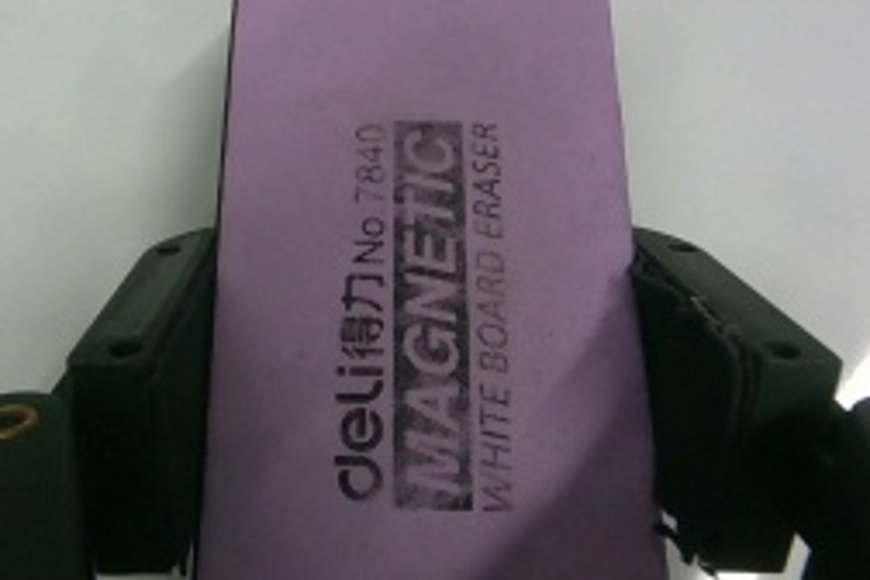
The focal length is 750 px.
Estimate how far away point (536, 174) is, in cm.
8.7
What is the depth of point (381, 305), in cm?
8.3
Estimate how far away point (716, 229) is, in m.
0.121
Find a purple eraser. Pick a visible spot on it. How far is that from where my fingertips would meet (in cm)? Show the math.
Where the fingertips would meet: at (409, 309), depth ≈ 11.4 cm
Purple eraser: at (429, 543), depth ≈ 7.5 cm
Forward = object depth − fingertip depth = 7.5 − 11.4 = -3.9 cm
Right of the fingertips ≈ -0.1 cm
Down from the fingertips ≈ 2.1 cm
Total distance = √(forward² + right² + down²) = √((-3.9)² + (-0.1)² + 2.1²) = 4.4 cm
